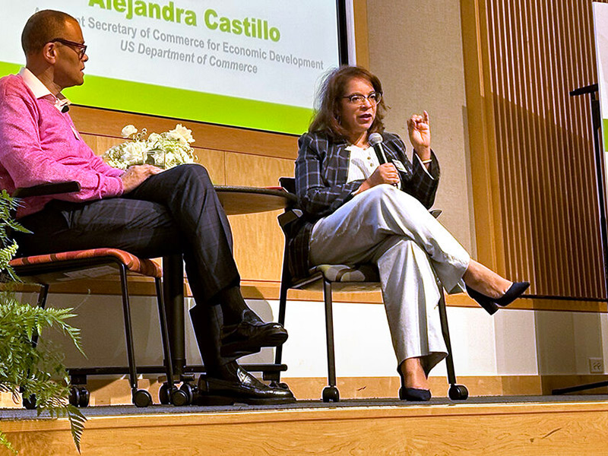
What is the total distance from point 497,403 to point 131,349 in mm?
1169

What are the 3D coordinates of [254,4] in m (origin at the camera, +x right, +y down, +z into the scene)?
(-0.22, -0.99, 8.12)

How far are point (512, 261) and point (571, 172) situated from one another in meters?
0.85

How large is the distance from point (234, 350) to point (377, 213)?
3.57 feet

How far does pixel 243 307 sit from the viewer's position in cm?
444

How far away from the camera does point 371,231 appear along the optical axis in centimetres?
540

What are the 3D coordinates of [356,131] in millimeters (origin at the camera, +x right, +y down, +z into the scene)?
(178, -330, 6286)

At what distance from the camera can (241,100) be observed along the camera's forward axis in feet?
26.0

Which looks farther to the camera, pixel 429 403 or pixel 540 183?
pixel 540 183

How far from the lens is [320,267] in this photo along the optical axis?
18.5 feet

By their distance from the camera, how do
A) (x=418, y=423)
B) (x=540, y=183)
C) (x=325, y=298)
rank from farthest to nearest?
(x=540, y=183)
(x=325, y=298)
(x=418, y=423)

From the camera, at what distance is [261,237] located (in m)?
7.67

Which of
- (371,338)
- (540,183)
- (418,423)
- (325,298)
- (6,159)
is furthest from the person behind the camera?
(540,183)

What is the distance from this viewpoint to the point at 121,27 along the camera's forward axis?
739 centimetres

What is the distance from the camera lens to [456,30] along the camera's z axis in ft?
30.7

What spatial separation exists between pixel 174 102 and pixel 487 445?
12.2 feet

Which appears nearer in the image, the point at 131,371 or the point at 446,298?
the point at 131,371

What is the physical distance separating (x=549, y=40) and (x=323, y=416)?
6453mm

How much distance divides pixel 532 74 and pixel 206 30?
245 centimetres

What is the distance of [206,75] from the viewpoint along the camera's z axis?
779cm

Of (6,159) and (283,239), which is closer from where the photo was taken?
(6,159)

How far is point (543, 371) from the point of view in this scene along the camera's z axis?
8944mm

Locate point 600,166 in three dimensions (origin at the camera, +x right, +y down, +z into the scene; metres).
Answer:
(1.42, -0.30, 8.78)
